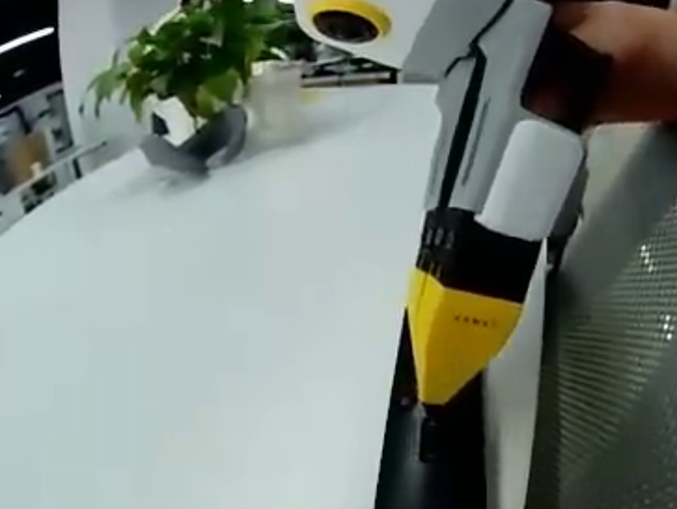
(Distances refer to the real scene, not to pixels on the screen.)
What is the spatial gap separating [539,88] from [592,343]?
129 millimetres

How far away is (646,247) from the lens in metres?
0.144

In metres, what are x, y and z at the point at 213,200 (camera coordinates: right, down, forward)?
(-0.147, -0.066, 0.443)

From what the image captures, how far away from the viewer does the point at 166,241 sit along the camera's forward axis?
0.368 metres

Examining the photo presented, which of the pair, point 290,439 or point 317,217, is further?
point 317,217

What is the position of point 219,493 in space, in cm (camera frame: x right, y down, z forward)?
(-5.5, 9.3, 13.7)

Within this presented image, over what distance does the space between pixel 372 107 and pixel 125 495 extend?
871 mm

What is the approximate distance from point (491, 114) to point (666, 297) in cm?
11.1

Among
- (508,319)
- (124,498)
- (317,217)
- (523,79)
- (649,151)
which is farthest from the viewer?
(317,217)

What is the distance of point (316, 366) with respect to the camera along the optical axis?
192 mm

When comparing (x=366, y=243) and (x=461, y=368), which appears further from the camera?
(x=366, y=243)

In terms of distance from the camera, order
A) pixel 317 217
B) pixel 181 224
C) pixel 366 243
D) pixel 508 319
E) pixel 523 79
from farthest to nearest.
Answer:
pixel 181 224 > pixel 317 217 > pixel 366 243 > pixel 508 319 > pixel 523 79

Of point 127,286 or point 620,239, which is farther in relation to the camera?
point 127,286

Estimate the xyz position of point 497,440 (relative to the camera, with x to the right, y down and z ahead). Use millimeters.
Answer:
(60, 72, 131)

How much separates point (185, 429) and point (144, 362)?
6.9 centimetres

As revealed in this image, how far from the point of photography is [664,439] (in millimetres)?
91

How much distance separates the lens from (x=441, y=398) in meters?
0.120

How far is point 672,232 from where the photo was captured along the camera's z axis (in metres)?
0.130

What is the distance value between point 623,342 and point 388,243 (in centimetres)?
18.2

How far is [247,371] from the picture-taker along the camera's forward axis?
19.7 centimetres

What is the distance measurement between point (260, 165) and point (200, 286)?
30.0 cm

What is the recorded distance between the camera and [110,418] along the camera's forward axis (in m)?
0.182

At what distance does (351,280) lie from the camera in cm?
25.3
